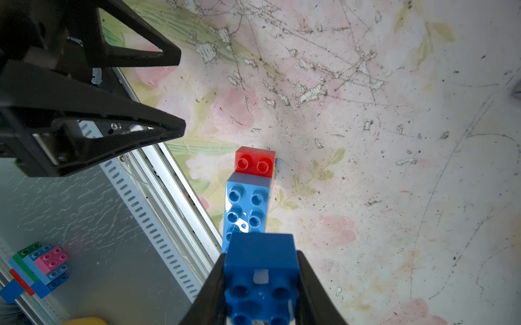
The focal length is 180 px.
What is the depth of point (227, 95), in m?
0.25
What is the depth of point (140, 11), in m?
0.24
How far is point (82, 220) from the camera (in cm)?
34.8
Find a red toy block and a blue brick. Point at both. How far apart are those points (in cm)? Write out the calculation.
Red toy block: pixel (254, 160), depth ≈ 14.7 cm
Blue brick: pixel (261, 262), depth ≈ 7.8 cm
Difference in the image plane ≈ 4.0 cm
Depth difference = 14.7 − 7.8 = 6.9 cm
Distance = √(difference in the image plane² + depth difference²) = √(4.0² + 6.9²) = 8.0 cm
